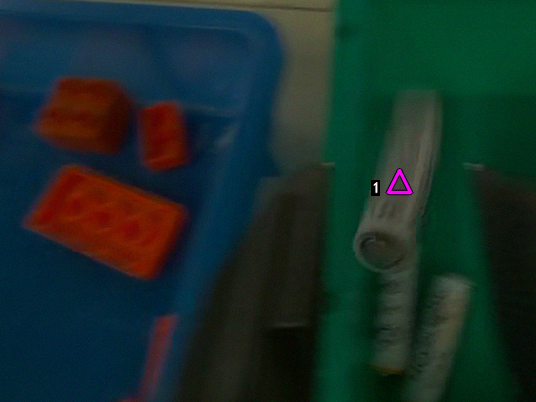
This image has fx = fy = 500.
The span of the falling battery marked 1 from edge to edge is 0.021 metres.
